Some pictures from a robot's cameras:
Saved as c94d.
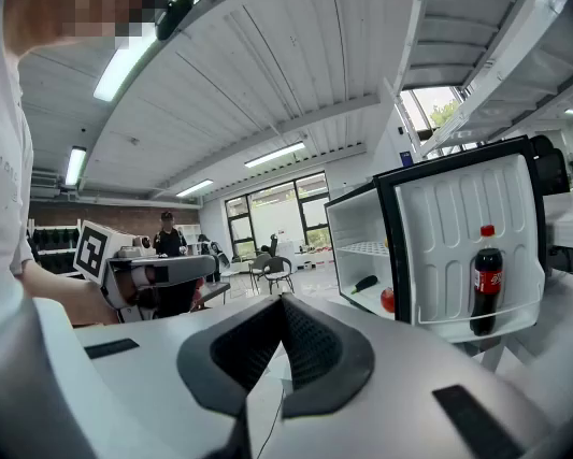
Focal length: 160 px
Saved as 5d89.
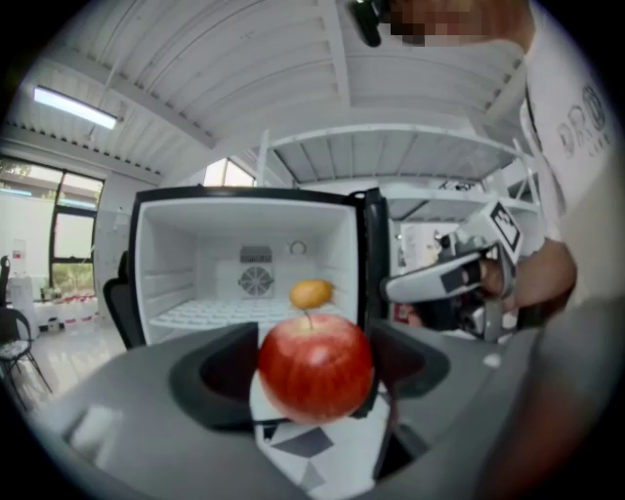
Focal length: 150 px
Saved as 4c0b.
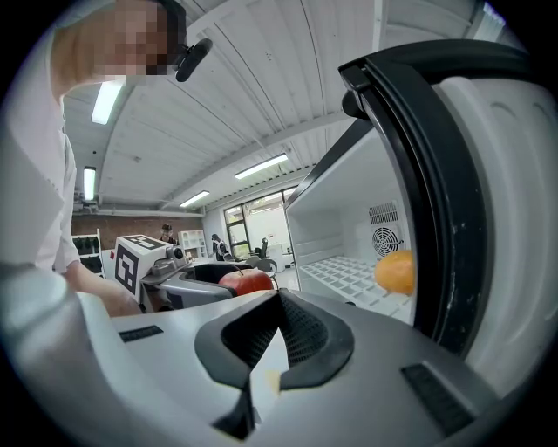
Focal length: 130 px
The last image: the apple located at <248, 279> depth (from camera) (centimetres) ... 15
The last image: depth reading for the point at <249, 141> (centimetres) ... 216
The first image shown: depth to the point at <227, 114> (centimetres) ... 185
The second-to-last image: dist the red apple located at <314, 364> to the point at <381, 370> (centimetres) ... 4
